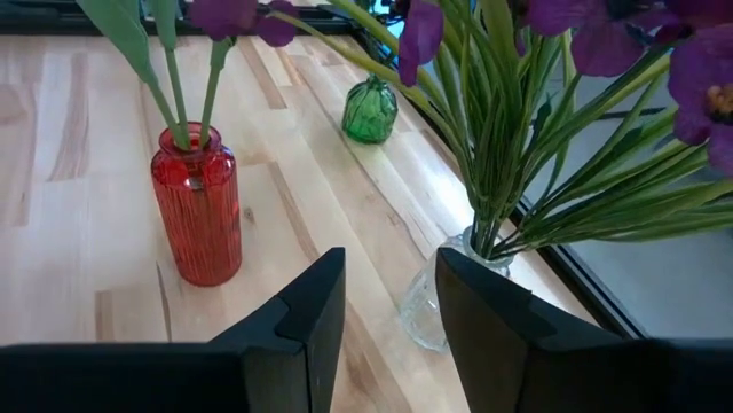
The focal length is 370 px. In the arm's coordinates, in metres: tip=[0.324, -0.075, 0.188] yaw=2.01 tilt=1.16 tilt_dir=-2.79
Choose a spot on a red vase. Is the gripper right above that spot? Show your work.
Red vase: at (195, 173)
Spot straight below the gripper: below the image
Error right in the image ≈ -0.103 m
Error up in the image ≈ 0.112 m
Image right, in the arm's axes = (cos(yaw), sin(yaw)) = (cos(2.01), sin(2.01)) = (-0.425, 0.905)
Image up, in the arm's axes = (-sin(yaw), cos(yaw)) = (-0.905, -0.425)
Move = error right · image right + error up · image up = -0.103 · (-0.425, 0.905) + 0.112 · (-0.905, -0.425) = (-0.058, -0.141) m
Goal = tip + move = (0.324, -0.075) + (-0.058, -0.141) = (0.266, -0.216) m
Length of the move = √((-0.058)² + (-0.141)²) = 0.152 m
Lined up (within 0.02 m)? 0.152 ≥ 0.02, so no
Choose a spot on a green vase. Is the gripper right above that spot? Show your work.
Green vase: at (370, 110)
Spot straight below the gripper: below the image
Error right in the image ≈ 0.024 m
Error up in the image ≈ 0.330 m
Image right, in the arm's axes = (cos(yaw), sin(yaw)) = (cos(2.01), sin(2.01)) = (-0.425, 0.905)
Image up, in the arm's axes = (-sin(yaw), cos(yaw)) = (-0.905, -0.425)
Move = error right · image right + error up · image up = 0.024 · (-0.425, 0.905) + 0.330 · (-0.905, -0.425) = (-0.309, -0.119) m
Goal = tip + move = (0.324, -0.075) + (-0.309, -0.119) = (0.015, -0.194) m
Length of the move = √((-0.309)² + (-0.119)²) = 0.331 m
Lined up (within 0.02 m)? 0.331 ≥ 0.02, so no
